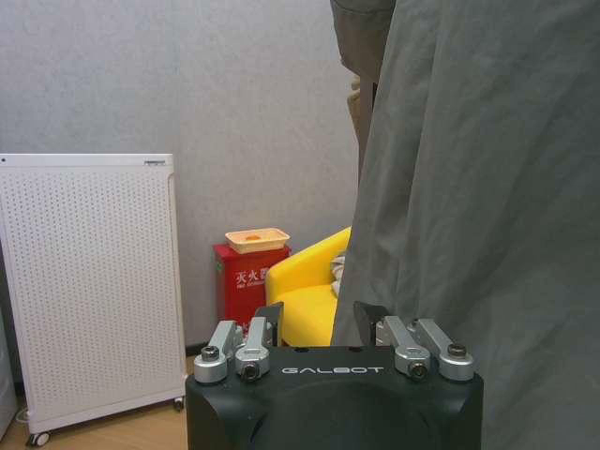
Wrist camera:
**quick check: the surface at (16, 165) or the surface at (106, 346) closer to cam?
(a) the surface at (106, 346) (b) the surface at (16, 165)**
b

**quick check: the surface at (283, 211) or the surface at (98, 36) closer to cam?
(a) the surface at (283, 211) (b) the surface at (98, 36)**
b

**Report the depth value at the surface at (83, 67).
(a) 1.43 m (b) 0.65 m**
a

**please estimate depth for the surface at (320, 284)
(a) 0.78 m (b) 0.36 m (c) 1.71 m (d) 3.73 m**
c

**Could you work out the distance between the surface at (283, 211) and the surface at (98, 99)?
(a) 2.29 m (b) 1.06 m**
b

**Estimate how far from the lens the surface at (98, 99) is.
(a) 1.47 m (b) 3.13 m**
a

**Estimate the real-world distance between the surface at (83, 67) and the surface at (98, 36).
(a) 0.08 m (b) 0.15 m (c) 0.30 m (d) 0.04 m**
b

